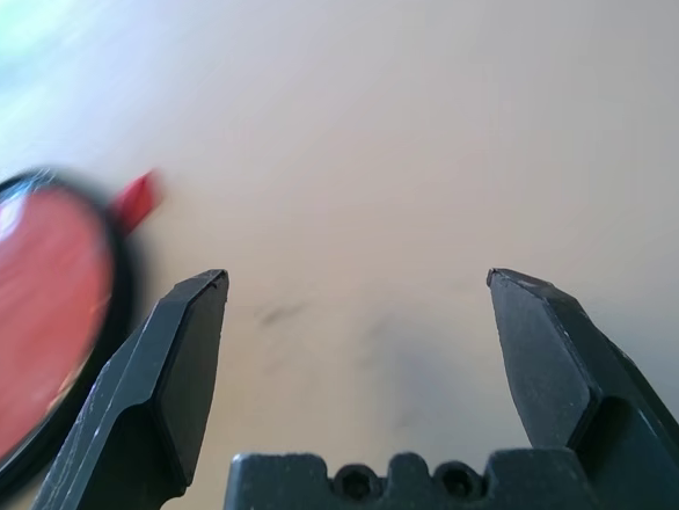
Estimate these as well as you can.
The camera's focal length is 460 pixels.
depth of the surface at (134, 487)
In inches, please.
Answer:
2.8 inches.
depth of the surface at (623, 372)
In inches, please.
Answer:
3.2 inches.
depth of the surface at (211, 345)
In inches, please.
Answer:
4.0 inches.
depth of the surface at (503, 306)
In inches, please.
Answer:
4.5 inches.
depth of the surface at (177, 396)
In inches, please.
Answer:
3.2 inches.
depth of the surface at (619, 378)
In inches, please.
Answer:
3.2 inches.
